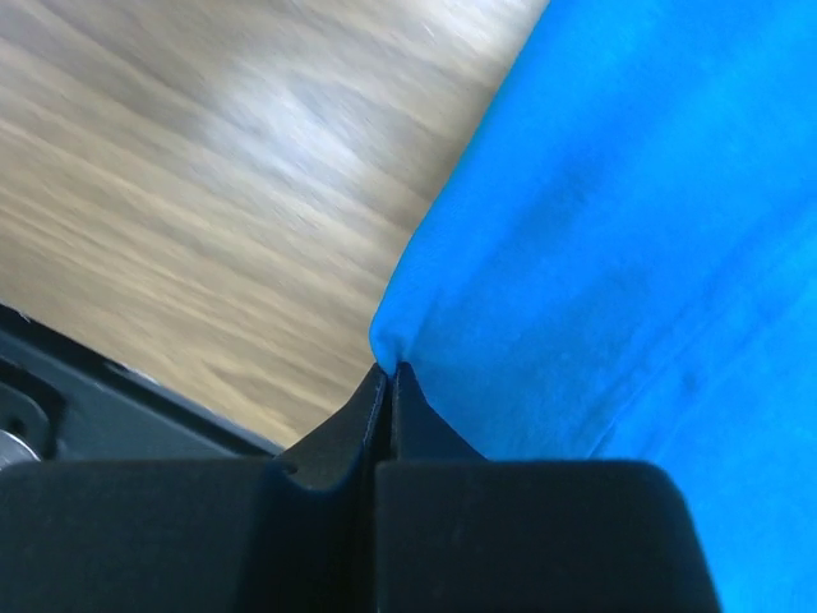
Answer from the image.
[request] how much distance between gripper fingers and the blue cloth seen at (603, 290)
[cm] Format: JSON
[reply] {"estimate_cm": 6.4}
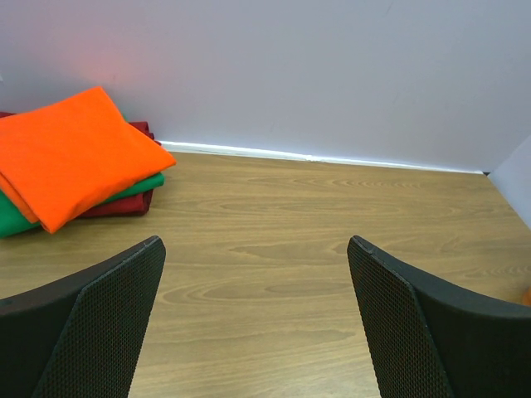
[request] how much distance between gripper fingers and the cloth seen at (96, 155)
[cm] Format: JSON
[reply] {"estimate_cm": 42.3}
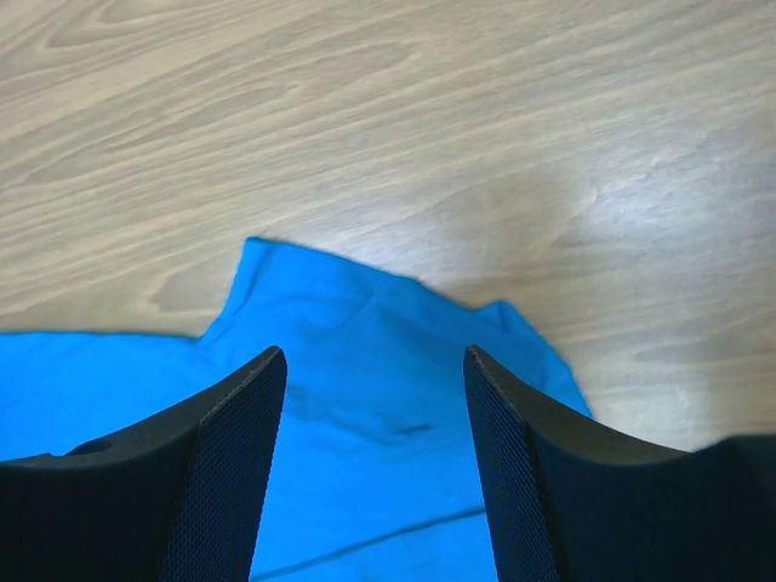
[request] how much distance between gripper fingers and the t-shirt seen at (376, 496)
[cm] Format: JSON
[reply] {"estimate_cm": 15.4}
